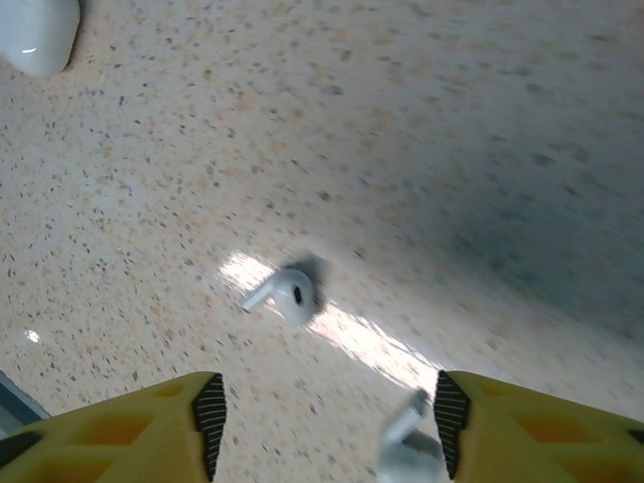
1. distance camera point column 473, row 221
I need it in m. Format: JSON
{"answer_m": 0.126}
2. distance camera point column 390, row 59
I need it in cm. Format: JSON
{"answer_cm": 12.8}
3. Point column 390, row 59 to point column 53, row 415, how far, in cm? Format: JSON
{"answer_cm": 26.0}
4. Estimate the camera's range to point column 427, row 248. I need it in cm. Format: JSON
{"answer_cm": 13.3}
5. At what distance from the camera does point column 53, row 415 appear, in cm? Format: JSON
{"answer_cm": 22.7}
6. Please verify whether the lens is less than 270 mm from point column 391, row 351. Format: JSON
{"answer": true}
